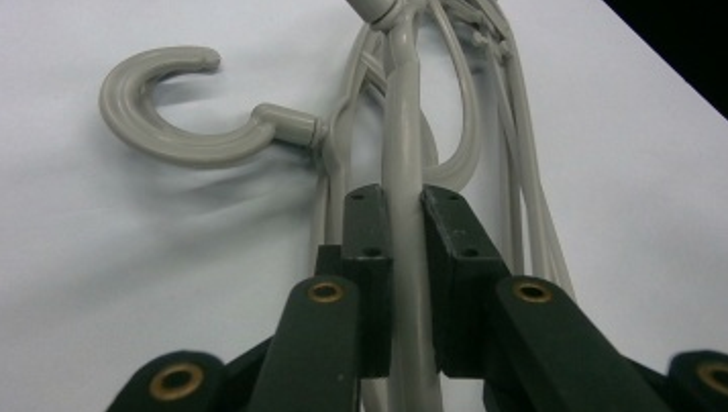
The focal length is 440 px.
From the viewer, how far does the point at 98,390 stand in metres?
0.133

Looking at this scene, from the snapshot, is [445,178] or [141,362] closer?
[141,362]

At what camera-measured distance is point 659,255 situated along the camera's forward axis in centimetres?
27.3

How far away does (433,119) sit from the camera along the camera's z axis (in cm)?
25.7

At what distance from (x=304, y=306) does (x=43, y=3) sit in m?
0.222

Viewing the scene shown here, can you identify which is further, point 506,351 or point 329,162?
point 329,162

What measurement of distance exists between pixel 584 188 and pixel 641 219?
0.044 metres

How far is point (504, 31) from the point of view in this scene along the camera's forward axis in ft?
1.022

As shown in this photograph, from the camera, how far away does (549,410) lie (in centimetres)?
5.4

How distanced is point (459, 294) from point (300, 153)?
0.146 meters

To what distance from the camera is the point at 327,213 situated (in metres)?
0.191

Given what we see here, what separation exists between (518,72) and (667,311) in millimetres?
170

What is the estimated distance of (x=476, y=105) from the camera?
0.840 ft

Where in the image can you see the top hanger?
(402, 100)

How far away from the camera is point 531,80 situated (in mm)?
325

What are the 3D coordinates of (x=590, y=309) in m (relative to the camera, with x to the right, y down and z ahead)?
(0.118, 0.054, 0.230)

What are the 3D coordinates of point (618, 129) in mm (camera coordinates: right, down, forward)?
(193, -58, 331)

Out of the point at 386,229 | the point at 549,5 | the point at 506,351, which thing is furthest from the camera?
the point at 549,5
